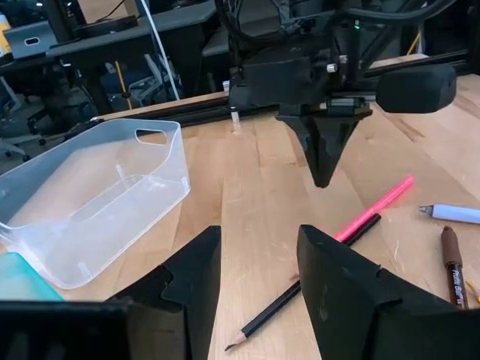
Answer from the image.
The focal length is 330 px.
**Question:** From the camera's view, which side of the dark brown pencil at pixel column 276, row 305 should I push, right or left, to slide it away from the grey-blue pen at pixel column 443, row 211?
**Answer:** Right

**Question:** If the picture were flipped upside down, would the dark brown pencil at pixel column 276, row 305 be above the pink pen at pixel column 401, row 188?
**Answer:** Yes

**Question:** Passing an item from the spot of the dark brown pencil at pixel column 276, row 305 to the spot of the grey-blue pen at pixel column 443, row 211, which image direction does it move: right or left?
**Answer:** Right

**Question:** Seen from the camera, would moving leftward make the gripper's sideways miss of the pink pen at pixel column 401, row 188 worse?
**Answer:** Yes

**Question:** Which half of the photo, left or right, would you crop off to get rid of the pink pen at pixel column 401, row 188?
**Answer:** Right

